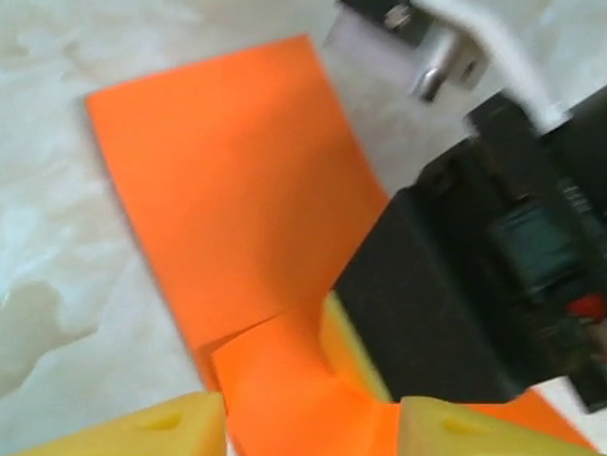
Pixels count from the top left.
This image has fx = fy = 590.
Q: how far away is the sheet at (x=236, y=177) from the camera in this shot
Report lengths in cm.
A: 22.0 cm.
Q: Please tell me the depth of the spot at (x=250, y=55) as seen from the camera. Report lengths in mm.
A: 243 mm.
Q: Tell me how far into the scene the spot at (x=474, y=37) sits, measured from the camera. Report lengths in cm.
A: 15.9 cm.
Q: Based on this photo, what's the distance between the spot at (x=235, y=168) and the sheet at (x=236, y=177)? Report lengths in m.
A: 0.004 m.
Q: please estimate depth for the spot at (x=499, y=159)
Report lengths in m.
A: 0.128 m.
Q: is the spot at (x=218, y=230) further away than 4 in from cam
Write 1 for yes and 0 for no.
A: 1
